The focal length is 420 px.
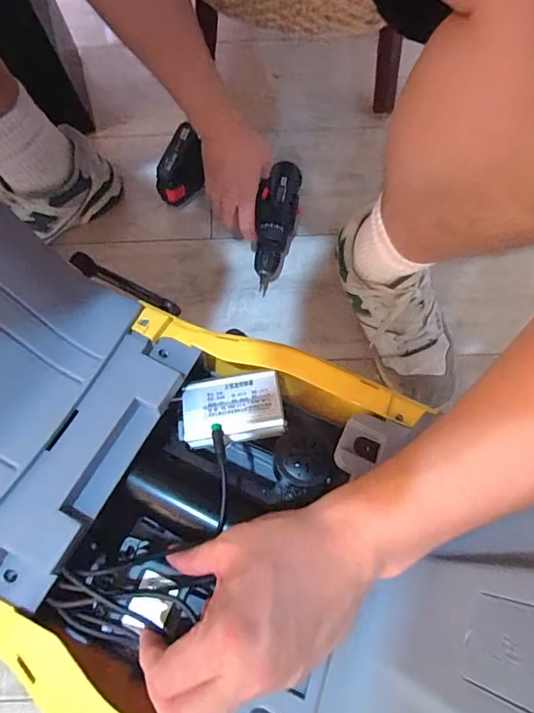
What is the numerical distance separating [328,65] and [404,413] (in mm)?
645

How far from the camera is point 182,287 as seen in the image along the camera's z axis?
61.6cm

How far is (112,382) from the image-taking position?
31.8 cm

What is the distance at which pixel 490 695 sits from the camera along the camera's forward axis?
18.3 centimetres

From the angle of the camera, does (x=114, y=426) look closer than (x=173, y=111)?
Yes

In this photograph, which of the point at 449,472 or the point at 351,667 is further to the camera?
the point at 351,667

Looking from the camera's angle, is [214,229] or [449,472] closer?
[449,472]

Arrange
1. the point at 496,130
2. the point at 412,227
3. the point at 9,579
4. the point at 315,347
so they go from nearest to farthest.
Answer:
the point at 496,130 → the point at 9,579 → the point at 412,227 → the point at 315,347

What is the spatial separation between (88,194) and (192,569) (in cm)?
53.6

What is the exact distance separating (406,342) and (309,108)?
1.443 feet

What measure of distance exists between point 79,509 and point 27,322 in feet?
0.447

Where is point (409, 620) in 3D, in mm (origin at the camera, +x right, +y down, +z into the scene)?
(83, 153, 241)

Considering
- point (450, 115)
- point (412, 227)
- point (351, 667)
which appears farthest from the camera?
point (412, 227)

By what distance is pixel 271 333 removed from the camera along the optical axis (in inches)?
23.57

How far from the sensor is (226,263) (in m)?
0.630

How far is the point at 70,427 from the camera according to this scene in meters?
0.300

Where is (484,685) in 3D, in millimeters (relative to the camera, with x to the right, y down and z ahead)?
(98, 148, 186)

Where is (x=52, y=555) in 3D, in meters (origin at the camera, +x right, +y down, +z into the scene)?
(-0.140, 0.129, 0.271)

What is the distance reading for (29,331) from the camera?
29.5 centimetres

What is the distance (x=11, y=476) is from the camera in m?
0.276

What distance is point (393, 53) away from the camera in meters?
0.611

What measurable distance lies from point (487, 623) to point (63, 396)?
292 mm

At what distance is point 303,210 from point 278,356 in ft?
1.220
